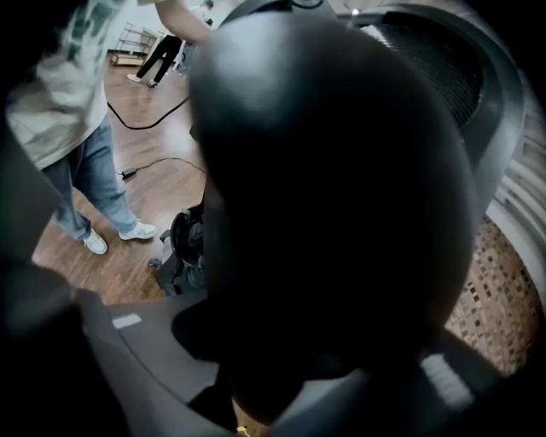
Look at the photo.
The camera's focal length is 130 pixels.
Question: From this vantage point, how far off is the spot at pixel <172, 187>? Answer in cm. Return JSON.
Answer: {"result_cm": 100.8}

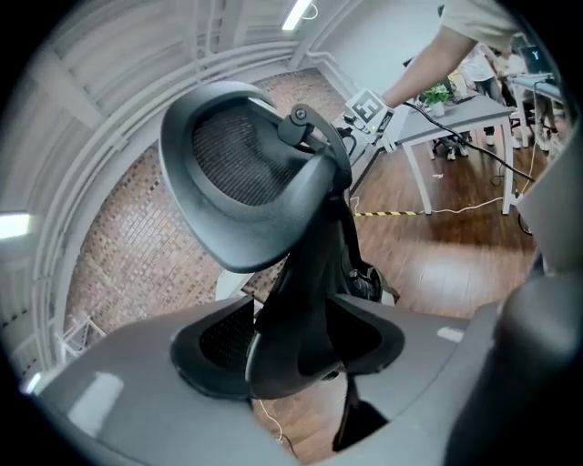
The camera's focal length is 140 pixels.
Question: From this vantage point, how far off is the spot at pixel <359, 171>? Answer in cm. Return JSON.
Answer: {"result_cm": 221.2}

